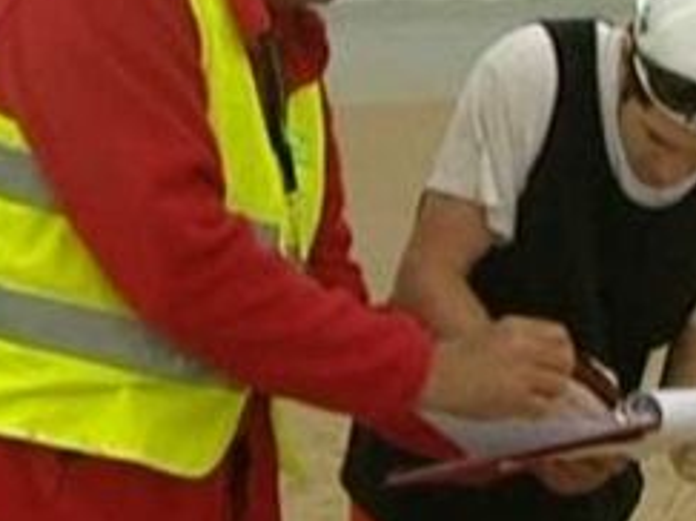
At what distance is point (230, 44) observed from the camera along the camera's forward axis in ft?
8.52

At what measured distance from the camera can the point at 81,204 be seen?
8.07 ft

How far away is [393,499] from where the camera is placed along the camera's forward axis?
3.66 m

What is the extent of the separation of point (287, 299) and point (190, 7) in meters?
0.31

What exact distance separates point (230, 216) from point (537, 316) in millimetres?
1110

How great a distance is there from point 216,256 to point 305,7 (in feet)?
1.29

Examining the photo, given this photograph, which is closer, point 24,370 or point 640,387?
point 24,370

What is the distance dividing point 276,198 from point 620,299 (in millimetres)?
999

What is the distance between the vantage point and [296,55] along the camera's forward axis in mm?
2791

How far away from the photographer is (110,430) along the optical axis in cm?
260

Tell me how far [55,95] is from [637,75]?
1.12 m

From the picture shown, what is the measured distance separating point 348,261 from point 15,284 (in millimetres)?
634

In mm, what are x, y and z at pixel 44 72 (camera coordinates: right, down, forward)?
(-294, -182, 2443)

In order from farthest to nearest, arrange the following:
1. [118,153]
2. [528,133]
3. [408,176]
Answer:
[408,176] > [528,133] > [118,153]

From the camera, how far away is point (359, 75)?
895 inches

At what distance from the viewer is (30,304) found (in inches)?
100

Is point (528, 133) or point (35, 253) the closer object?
point (35, 253)

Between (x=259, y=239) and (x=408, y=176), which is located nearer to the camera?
(x=259, y=239)

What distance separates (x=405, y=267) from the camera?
350 centimetres

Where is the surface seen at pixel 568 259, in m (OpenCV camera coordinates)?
(0.31, 0.00, 3.50)

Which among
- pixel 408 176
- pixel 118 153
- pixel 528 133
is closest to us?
pixel 118 153

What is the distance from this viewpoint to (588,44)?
3452mm

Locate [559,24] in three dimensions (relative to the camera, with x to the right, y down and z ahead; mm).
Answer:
(297, -331, 3500)
